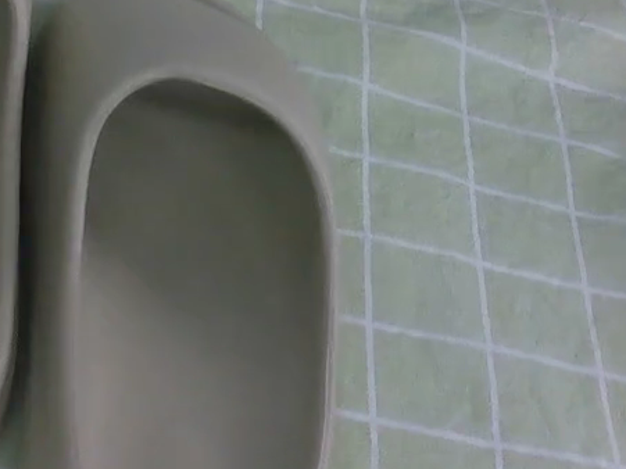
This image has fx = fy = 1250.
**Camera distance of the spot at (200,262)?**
approximately 16.9 inches

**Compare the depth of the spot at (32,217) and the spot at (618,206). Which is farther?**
the spot at (618,206)

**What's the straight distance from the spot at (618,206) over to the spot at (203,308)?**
approximately 8.5 inches

